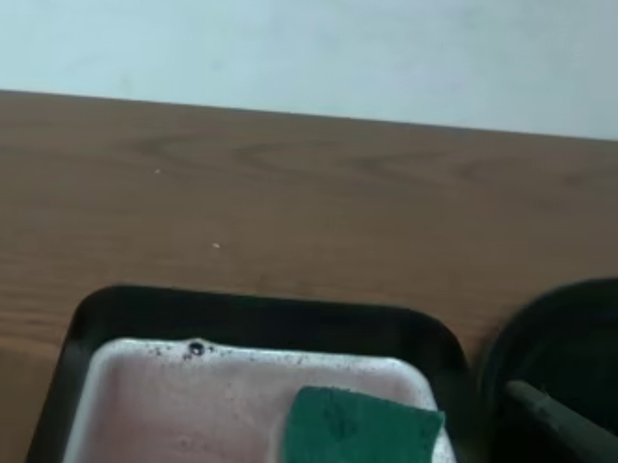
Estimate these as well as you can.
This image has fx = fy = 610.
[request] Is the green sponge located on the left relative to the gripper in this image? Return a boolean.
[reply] False
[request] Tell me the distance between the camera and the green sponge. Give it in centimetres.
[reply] 24.6 centimetres, roughly.
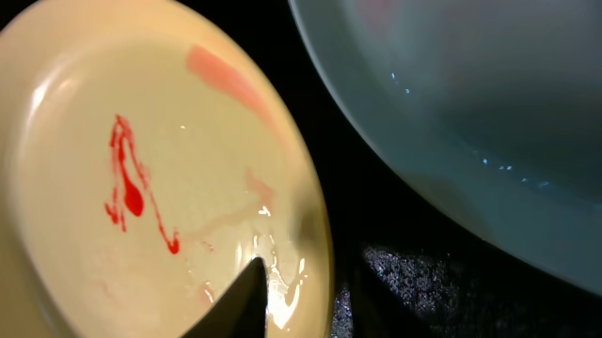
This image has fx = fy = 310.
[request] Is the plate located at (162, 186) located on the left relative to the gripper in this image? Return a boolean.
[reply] True
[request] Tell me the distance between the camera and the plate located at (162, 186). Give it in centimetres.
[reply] 12.1 centimetres, roughly.
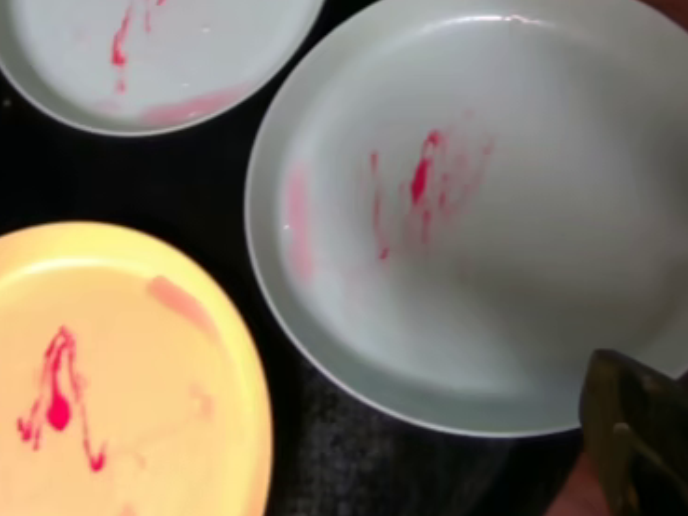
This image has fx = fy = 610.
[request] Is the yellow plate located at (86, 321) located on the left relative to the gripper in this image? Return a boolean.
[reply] True
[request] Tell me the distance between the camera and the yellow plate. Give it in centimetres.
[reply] 26.6 centimetres, roughly.
